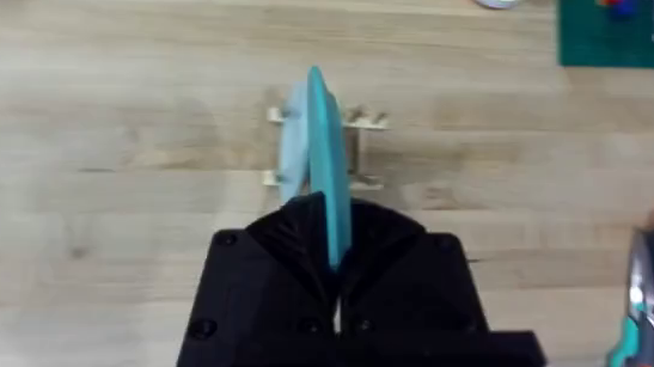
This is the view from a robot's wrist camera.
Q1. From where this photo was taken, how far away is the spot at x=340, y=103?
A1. The depth is 48.7cm.

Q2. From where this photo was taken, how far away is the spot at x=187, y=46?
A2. The depth is 47.4cm.

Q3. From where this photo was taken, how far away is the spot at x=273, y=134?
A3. The depth is 47.8cm.

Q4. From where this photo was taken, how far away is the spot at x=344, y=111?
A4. The depth is 48.6cm.

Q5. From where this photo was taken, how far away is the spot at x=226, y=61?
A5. The depth is 47.7cm.

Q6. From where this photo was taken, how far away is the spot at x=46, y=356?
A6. The depth is 44.2cm.

